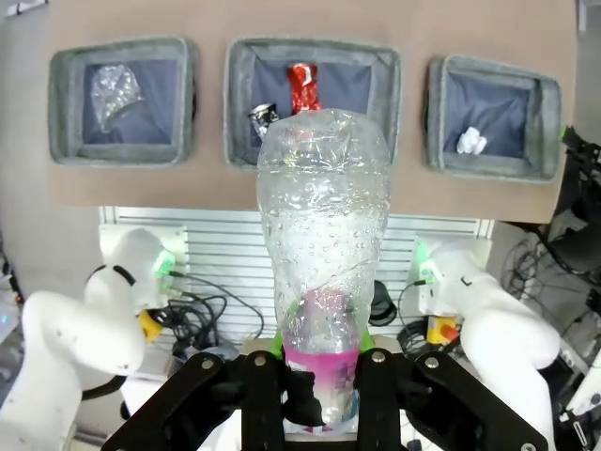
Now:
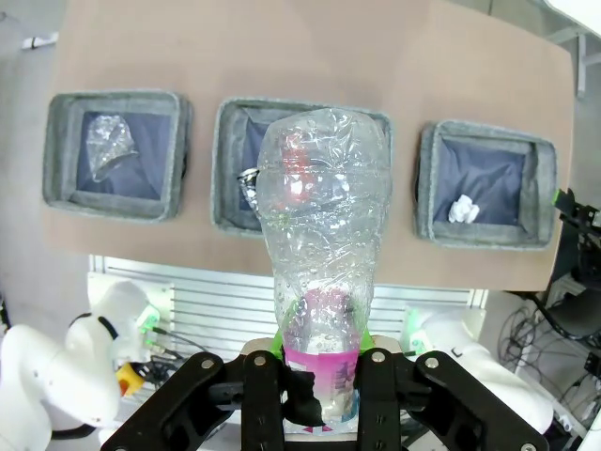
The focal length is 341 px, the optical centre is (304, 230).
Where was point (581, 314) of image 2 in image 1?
[583, 249]
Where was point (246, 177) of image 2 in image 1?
[257, 114]
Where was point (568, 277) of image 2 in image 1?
[569, 213]
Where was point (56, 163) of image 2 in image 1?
[61, 119]
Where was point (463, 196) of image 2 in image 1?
[470, 128]
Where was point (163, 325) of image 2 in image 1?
[179, 268]
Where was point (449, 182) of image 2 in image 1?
[457, 114]
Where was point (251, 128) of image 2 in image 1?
[259, 65]
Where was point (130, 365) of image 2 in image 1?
[147, 312]
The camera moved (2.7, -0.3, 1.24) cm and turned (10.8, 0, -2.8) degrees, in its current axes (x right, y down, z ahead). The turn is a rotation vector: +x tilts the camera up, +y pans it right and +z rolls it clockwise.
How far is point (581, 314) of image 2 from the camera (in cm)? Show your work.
Same point in image 1: (583, 249)
Lens distortion: too large to triangulate
Depth by eye ≈ 92.7 cm
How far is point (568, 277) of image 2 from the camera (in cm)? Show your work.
Same point in image 1: (569, 213)
Lens distortion: too large to triangulate
Depth by eye ≈ 149.9 cm
